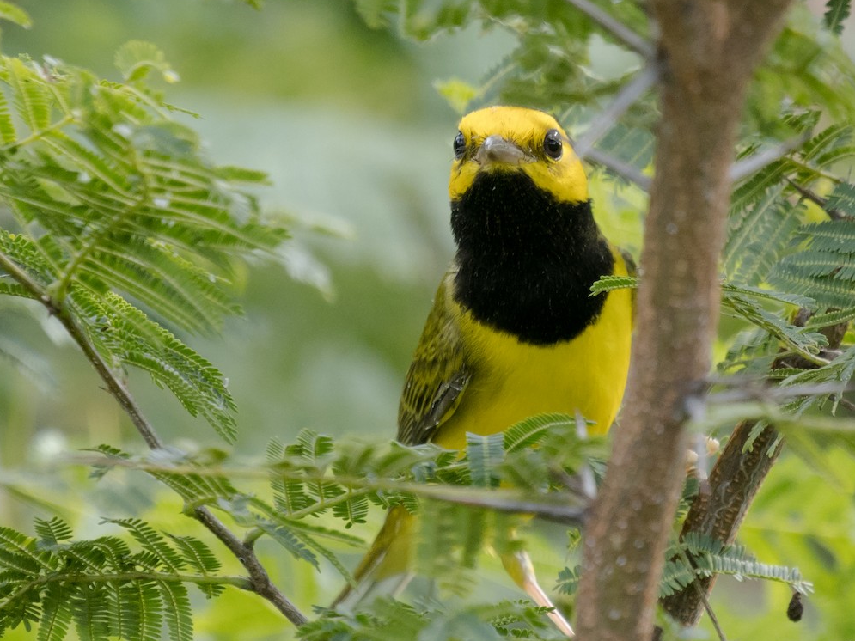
Who's closer to the camera, the surface at (719, 116) or the perched bird at pixel (512, 308)?
the surface at (719, 116)
Compared with the surface at (155, 187), is the surface at (568, 332) closer to the camera? (Y/N)
N
At what distance from the camera does the surface at (37, 611) appear? Roughly is fine.
8 inches
Find the real distance, not the image one, between the surface at (719, 116) and the perched bird at pixel (512, 308). Roughly is fine.
6 inches
The surface at (155, 187) and the surface at (568, 332): distance? Roughly is fine.
5 inches
